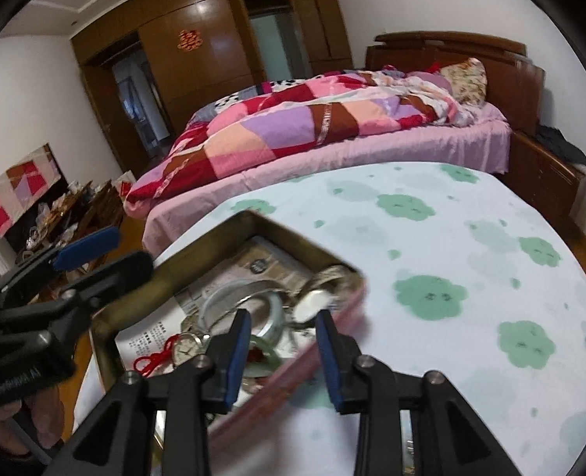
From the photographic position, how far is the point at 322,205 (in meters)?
0.291

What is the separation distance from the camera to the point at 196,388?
59mm

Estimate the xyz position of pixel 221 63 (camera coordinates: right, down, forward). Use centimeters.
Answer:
(-86.5, -226.9, 236.7)

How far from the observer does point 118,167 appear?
252.9 centimetres

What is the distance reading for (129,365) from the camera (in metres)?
0.155

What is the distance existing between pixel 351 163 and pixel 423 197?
590 mm

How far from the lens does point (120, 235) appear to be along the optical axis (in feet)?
0.483

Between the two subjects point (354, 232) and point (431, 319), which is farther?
point (354, 232)

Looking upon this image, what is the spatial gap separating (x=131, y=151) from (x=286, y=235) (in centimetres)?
383.7

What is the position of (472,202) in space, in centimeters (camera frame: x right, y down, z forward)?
(22.5, -4.9, 23.7)

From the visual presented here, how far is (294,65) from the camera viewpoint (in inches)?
116.35

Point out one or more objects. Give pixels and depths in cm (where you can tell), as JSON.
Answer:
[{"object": "round table", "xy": [463, 263], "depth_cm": 18.5}, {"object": "green bangle", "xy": [269, 357]}]

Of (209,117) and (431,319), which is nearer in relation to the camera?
(431,319)

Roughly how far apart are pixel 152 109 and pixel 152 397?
4.886m

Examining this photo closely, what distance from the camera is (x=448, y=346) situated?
0.454ft

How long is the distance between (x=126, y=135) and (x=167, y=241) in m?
3.284

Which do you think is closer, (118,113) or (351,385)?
(351,385)

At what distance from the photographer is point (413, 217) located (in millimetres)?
242
